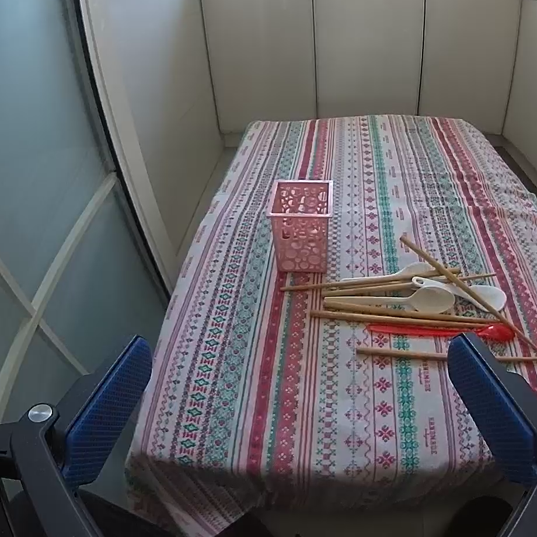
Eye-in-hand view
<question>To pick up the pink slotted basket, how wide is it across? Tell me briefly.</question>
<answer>Roughly 0.068 metres.</answer>
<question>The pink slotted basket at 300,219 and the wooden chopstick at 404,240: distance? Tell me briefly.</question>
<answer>My estimate is 0.154 metres.</answer>
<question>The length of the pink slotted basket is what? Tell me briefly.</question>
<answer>It's 0.121 metres long.</answer>
